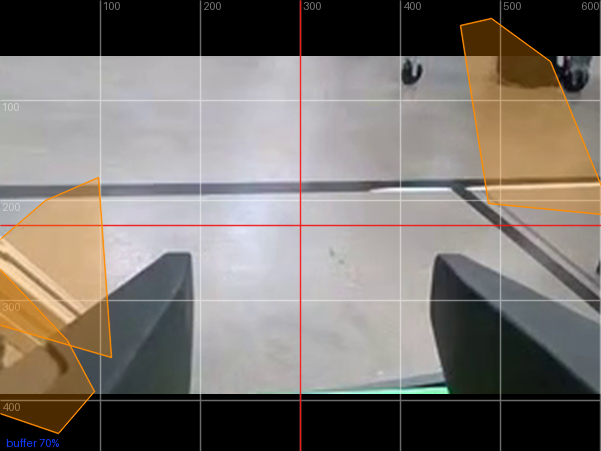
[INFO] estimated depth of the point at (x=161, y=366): 0.08 metres
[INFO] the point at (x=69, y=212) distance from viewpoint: 1.94 metres
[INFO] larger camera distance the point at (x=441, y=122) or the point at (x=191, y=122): The point at (x=441, y=122)
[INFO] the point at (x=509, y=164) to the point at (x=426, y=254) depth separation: 0.74 metres
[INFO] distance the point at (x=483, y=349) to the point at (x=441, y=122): 3.23 metres
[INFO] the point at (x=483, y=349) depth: 0.09 metres
